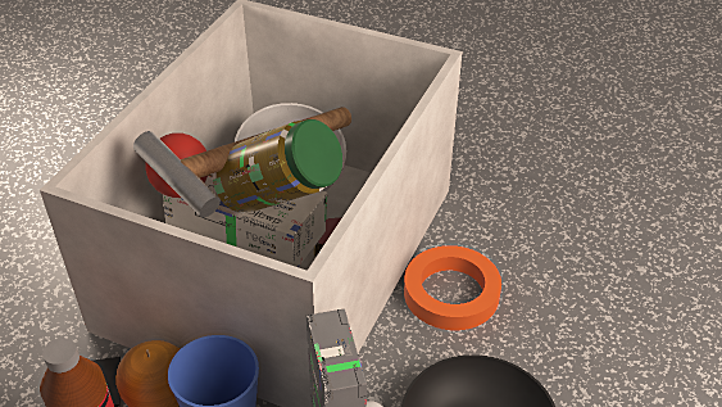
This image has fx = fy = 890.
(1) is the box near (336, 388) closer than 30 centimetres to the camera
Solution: no
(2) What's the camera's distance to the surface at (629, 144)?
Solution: ~128.0 centimetres
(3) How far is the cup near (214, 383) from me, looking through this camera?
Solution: ~92.5 centimetres
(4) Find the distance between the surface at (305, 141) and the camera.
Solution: ~89.0 centimetres
